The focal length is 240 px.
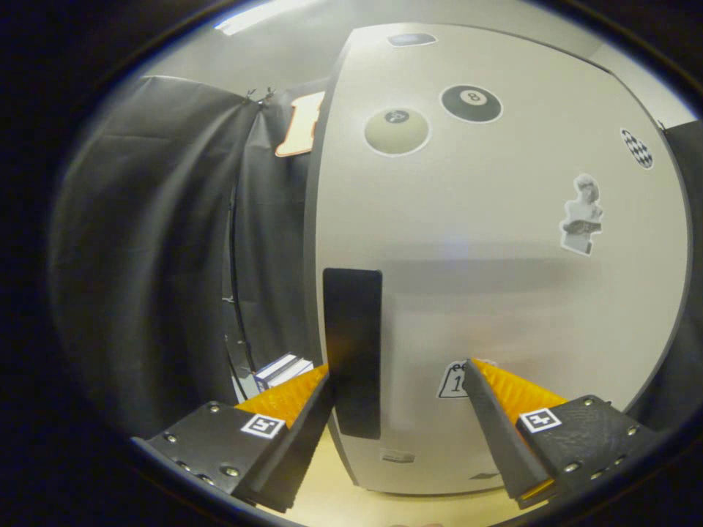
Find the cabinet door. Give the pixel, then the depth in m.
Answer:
(515, 292), 0.111 m

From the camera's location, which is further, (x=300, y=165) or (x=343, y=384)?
(x=300, y=165)

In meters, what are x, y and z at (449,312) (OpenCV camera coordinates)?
(0.055, 0.032, 0.124)

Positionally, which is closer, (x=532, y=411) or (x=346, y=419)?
(x=532, y=411)

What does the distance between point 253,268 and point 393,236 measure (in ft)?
2.24

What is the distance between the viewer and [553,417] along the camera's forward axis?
45 millimetres

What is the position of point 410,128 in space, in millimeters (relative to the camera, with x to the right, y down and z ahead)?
(30, -94, 121)

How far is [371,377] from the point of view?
115 mm

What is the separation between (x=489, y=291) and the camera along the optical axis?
0.381 feet

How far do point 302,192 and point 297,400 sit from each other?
69.1 centimetres

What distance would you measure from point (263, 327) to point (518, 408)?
0.79m

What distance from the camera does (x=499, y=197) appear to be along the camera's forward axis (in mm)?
109

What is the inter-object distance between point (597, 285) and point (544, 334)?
0.05 meters

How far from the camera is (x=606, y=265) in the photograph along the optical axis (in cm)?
8.7

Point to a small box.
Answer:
[283, 370]

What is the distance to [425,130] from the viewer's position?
118mm

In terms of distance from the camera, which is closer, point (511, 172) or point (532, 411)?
point (532, 411)

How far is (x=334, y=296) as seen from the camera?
0.11 m

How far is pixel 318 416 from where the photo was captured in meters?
0.09
